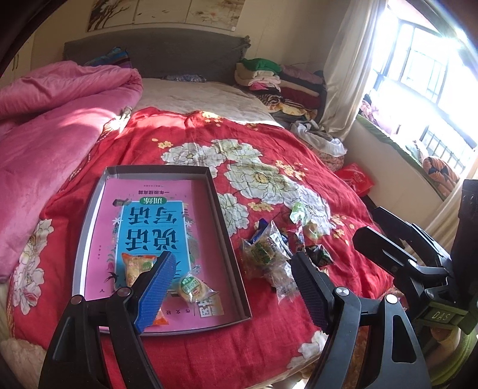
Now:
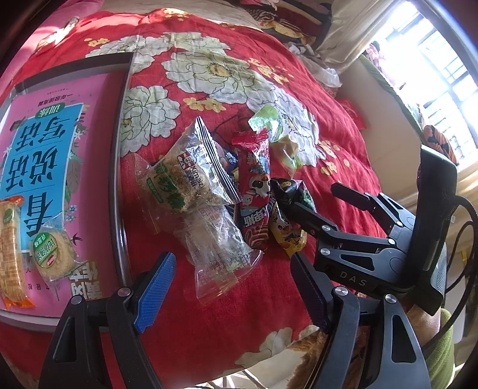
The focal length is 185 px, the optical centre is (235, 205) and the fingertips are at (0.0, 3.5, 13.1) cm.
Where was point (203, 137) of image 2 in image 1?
[274, 230]
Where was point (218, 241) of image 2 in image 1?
[287, 275]
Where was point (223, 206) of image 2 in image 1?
[286, 260]
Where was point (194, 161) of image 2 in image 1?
[273, 241]
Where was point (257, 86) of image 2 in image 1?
[287, 187]
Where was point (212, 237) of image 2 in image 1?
[284, 273]
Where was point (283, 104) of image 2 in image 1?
[305, 197]
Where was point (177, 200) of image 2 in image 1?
[266, 259]
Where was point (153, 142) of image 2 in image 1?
[239, 232]
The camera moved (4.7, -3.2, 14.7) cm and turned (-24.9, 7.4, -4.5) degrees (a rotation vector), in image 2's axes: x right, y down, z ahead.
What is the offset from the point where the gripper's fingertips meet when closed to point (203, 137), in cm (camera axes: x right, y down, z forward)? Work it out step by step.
Same point in image 1: (274, 230)
Lens distortion: too large to triangulate
Depth by eye ≈ 11.7 cm
Right of the camera ≈ -2.2 cm
Down from the camera ≈ -4.5 cm
Offset = (right, down, depth) - fingertips = (-2.2, -4.5, 11.7) - (0.0, 3.5, 13.1) = (-2.2, -8.0, -1.4) cm
If I closed now, would that point be between the fingertips? no
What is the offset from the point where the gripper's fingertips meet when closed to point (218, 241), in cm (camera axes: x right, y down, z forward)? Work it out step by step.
Same point in image 1: (287, 275)
Lens distortion: too large to triangulate
Depth by eye ≈ 11.8 cm
Right of the camera = (x - centre x) × depth / focal length = (218 - 235) × 11.8 / 185 = -1.1 cm
Down from the camera = (y - centre y) × depth / focal length = (241 - 205) × 11.8 / 185 = 2.3 cm
Offset = (right, down, depth) - fingertips = (-1.1, 2.3, 11.8) - (0.0, 3.5, 13.1) = (-1.1, -1.2, -1.3) cm
If I closed now, would that point be between the fingertips? maybe
